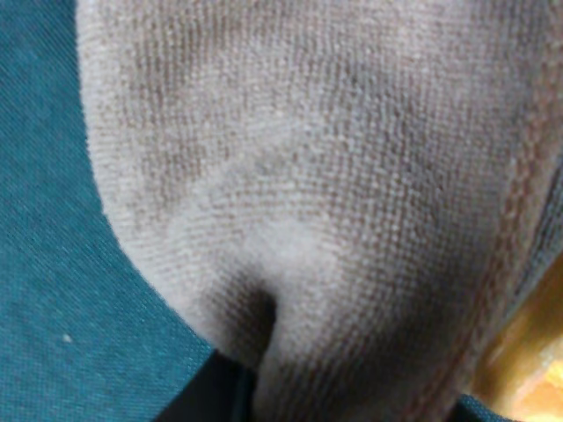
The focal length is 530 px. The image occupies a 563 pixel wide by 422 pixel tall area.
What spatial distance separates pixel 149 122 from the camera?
0.090m
